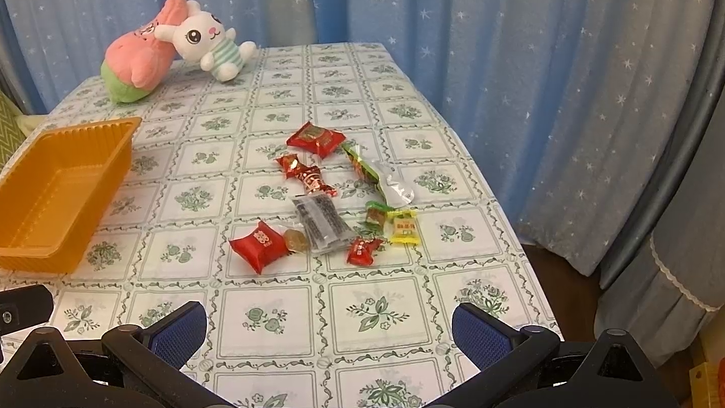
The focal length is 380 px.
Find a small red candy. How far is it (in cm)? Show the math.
Pixel: (261, 247)
Endpoints: (251, 233), (271, 262)
Apparent size = sqrt((271 - 251)^2 + (262 - 233)^2) = 35 px
Physical size ≈ 3.4 cm
Distance from the camera = focal length * physical size / apparent size = 380 * 3.4 / 35 = 36.9 cm
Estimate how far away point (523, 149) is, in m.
0.971
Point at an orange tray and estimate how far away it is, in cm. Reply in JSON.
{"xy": [37, 222], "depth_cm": 43.2}
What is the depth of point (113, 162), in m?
0.417
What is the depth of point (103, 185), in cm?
41.4
